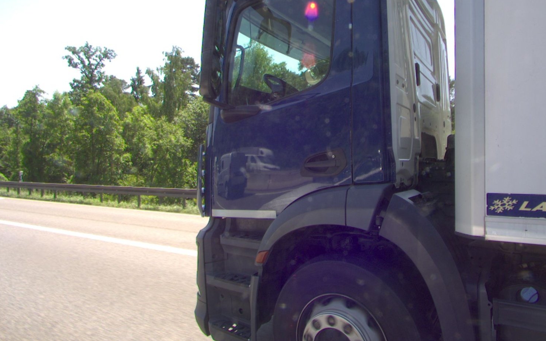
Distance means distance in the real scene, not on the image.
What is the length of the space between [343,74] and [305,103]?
0.32m

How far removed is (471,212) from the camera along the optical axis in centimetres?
230

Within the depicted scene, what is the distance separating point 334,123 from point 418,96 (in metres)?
0.49

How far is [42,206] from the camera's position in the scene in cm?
1489

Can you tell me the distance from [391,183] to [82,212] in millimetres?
13103

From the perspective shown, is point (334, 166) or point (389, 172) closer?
point (389, 172)

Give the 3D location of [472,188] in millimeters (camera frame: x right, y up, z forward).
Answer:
(1349, -114, 2346)

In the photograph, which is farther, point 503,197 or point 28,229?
point 28,229

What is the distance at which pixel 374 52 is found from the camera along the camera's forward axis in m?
1.91

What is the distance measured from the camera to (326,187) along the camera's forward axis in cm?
212

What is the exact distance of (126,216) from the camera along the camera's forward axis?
38.4 feet

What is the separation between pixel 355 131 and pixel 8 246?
25.7 feet

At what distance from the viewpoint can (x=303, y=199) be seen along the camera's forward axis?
7.27 feet

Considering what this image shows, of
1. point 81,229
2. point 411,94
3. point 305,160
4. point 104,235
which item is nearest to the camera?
point 411,94

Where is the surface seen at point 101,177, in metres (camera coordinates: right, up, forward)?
(-16.44, -0.60, 36.26)

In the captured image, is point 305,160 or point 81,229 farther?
point 81,229

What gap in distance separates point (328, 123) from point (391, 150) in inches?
15.9

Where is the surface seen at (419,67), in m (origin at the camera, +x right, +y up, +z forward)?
(0.81, 0.54, 1.93)

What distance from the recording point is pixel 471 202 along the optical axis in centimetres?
228

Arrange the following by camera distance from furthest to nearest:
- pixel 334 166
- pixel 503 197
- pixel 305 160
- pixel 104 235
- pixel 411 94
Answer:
pixel 104 235 > pixel 305 160 > pixel 334 166 > pixel 411 94 > pixel 503 197

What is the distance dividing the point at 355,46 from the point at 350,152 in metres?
0.59

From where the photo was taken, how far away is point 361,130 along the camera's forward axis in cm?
199

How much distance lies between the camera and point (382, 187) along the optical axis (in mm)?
1942
